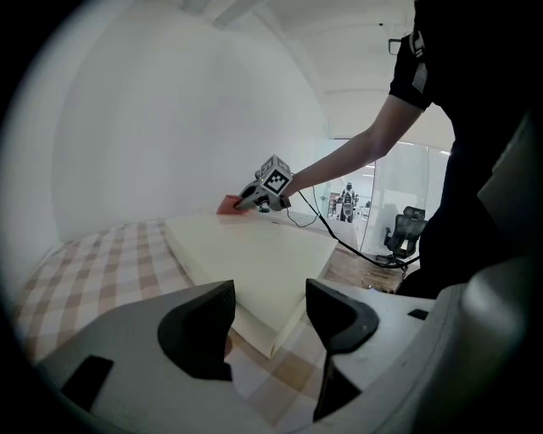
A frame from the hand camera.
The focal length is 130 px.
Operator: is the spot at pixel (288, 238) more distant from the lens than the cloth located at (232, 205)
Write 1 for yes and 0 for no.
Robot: 0
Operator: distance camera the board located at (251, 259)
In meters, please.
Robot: approx. 0.138 m
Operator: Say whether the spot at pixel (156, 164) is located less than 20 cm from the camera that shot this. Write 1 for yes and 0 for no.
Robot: 0
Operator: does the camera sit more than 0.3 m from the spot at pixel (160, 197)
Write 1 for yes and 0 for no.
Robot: 1
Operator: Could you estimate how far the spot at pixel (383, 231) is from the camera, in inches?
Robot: approx. 82.0 in
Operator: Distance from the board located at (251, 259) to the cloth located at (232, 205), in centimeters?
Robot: approx. 29.0 cm
